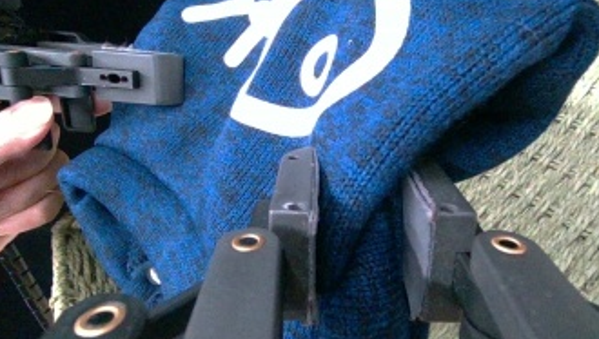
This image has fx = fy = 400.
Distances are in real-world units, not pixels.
| Euclidean pixel [287, 174]–pixel [285, 55] | 6.5 cm |
| distance camera to pixel [285, 55] | 13.4 cm |
| pixel [4, 22] depth estimate | 21.3 cm |
| pixel [169, 75] camera distance | 18.3 cm |
